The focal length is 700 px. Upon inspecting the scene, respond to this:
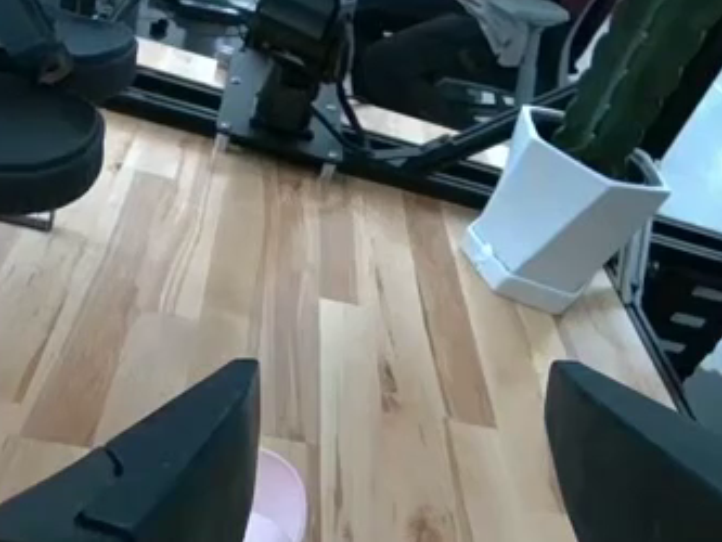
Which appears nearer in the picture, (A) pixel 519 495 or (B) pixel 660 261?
(A) pixel 519 495

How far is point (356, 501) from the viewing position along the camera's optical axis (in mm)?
422

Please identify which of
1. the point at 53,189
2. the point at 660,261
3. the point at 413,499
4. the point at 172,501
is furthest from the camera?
the point at 660,261

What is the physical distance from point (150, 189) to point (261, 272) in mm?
127

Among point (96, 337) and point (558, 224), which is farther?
point (558, 224)

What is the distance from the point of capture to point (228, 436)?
8.5 cm

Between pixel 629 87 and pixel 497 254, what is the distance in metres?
0.181

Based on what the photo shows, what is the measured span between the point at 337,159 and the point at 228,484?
0.636 metres

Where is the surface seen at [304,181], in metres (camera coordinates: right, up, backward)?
(-0.056, 0.089, -0.700)

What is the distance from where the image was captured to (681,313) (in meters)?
0.869

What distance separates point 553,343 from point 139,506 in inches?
23.33

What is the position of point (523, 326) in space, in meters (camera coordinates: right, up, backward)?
(0.144, -0.049, -0.628)

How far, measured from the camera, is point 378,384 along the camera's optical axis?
0.507 m

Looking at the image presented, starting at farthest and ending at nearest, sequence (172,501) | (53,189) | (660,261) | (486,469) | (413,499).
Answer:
1. (660,261)
2. (486,469)
3. (413,499)
4. (53,189)
5. (172,501)

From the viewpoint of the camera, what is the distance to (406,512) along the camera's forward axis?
428 millimetres

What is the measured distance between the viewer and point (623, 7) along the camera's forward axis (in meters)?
0.554

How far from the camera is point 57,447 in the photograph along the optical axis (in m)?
0.384

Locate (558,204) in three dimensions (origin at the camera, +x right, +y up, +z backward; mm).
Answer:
(166, 55, -593)

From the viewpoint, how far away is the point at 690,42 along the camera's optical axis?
21.49 inches

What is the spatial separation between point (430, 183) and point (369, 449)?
368 millimetres

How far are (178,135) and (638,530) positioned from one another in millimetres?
662

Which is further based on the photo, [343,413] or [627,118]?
[627,118]

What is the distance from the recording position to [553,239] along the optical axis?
60.7 centimetres
